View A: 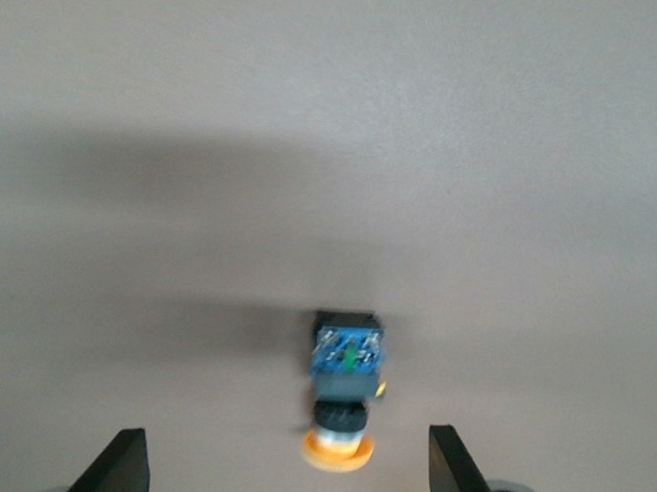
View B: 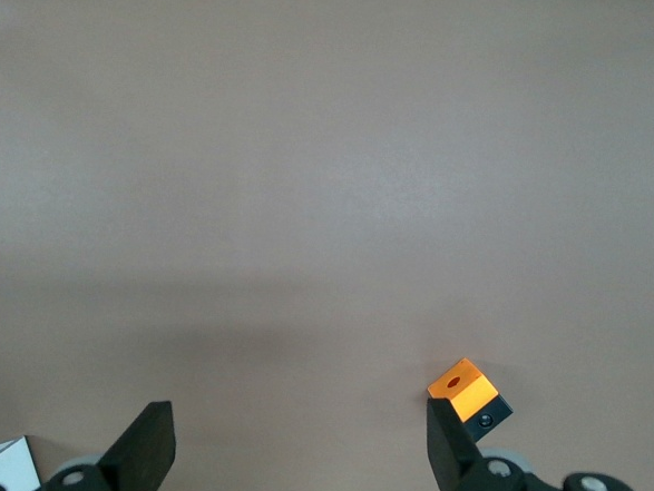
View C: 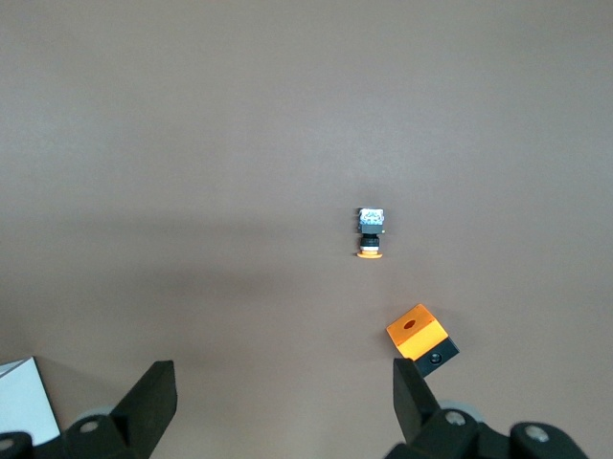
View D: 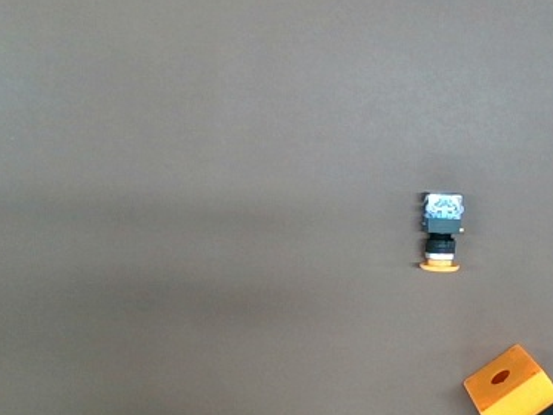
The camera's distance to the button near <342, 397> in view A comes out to 0.242 metres.
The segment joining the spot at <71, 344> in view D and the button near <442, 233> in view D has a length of 0.399 metres.
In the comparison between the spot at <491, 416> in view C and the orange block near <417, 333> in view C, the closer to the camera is the orange block near <417, 333> in view C.
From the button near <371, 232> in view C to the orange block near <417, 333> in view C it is 0.162 metres.
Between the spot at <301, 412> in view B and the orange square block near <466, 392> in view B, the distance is 0.234 metres.
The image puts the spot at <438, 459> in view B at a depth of 0.131 metres.
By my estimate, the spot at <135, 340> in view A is 0.254 metres from the camera.
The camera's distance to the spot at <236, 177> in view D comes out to 0.583 metres.
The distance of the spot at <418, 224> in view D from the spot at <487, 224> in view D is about 0.069 metres.
